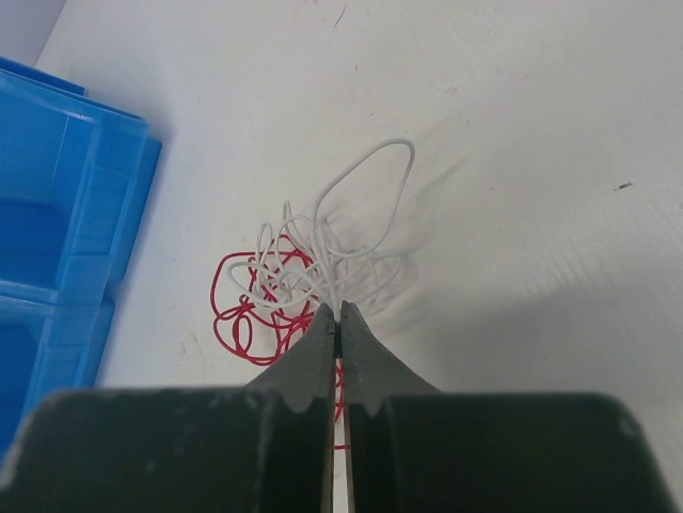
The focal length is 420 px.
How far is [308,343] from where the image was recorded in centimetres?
10.4

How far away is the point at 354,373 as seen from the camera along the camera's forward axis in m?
0.086

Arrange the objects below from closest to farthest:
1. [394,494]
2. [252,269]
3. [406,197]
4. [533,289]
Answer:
[394,494], [533,289], [406,197], [252,269]

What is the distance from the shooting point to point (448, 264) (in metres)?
0.189

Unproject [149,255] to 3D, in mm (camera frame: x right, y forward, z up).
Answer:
(-160, 343, 5)

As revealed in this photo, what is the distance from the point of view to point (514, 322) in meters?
0.170

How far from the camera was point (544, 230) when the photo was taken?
16.5 centimetres

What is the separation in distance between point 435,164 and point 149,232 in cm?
25.5

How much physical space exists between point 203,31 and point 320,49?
0.132 metres

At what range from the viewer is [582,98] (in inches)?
6.32

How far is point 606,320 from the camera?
0.151 m

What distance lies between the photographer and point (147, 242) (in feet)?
1.139

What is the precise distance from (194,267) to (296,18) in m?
0.182

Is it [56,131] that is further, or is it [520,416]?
[56,131]

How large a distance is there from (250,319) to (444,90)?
0.174m

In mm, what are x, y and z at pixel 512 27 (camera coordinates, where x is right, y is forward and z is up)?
(73, 178, 101)

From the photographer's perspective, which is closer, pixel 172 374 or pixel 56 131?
pixel 172 374
